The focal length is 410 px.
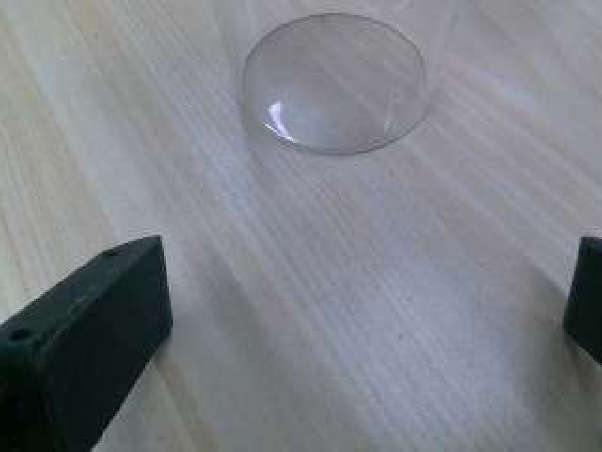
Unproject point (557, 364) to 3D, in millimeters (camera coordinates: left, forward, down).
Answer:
(-60, 90, 32)

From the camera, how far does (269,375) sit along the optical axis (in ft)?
0.309

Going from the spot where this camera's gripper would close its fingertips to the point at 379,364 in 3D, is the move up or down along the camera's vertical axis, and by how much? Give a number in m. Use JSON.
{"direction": "down", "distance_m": 0.026}

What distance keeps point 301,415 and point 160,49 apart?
4.96 inches

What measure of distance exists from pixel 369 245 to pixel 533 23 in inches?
4.23

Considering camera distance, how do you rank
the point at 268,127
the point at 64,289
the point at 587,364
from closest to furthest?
the point at 64,289 → the point at 587,364 → the point at 268,127

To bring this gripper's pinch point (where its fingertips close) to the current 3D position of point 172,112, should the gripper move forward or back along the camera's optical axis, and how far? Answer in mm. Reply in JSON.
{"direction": "forward", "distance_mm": 20}

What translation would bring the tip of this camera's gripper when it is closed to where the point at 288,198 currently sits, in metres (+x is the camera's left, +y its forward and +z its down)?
(0.020, 0.003, -0.014)

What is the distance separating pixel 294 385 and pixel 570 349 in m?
0.065

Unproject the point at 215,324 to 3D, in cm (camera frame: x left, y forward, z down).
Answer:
(2.0, 10.0, 2.4)

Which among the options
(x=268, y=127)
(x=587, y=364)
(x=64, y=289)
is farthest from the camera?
(x=268, y=127)

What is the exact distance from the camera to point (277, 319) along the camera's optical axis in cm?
10.0

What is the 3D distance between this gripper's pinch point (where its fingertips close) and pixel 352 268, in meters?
0.009

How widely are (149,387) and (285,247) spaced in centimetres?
4.5

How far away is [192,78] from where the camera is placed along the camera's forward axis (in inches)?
5.41

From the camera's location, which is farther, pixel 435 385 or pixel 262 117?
pixel 262 117

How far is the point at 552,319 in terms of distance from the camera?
9.5 centimetres

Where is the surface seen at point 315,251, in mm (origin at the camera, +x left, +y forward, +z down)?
(-4, 107, 7)

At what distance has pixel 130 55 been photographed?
144 mm

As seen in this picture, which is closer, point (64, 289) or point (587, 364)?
point (64, 289)

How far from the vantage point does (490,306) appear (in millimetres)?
97

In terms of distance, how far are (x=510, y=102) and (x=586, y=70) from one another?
32mm

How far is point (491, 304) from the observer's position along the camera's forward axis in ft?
0.320

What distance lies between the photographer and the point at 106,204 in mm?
118

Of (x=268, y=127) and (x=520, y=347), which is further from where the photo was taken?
(x=268, y=127)

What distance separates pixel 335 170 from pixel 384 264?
1.24 inches

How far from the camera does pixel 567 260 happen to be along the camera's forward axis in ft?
0.331
